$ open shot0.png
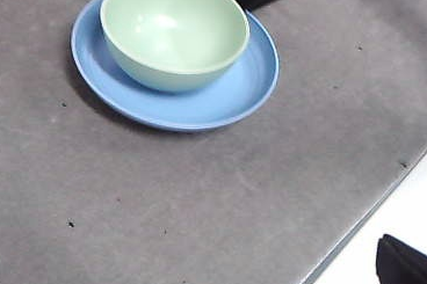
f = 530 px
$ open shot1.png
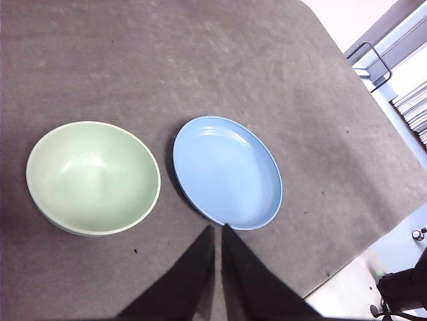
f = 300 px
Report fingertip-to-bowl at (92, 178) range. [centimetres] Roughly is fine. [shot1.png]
30 centimeters
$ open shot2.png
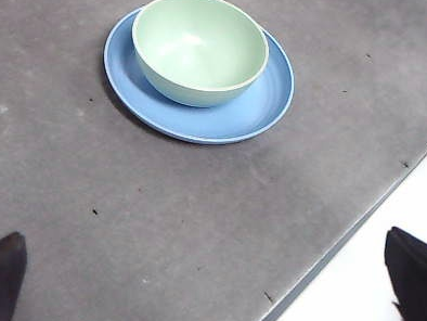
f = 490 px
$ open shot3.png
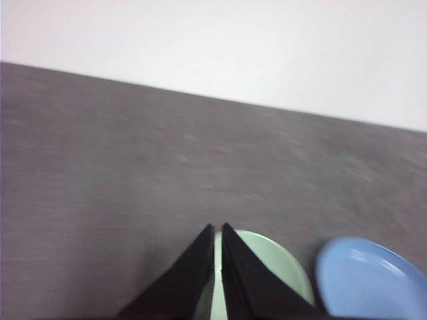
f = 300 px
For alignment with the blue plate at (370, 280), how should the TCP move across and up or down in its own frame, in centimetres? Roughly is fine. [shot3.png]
right by 22 centimeters, then down by 25 centimeters
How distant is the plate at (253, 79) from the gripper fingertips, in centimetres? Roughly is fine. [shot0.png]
42 centimeters
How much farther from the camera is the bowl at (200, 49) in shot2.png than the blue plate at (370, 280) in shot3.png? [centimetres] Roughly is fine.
10 centimeters
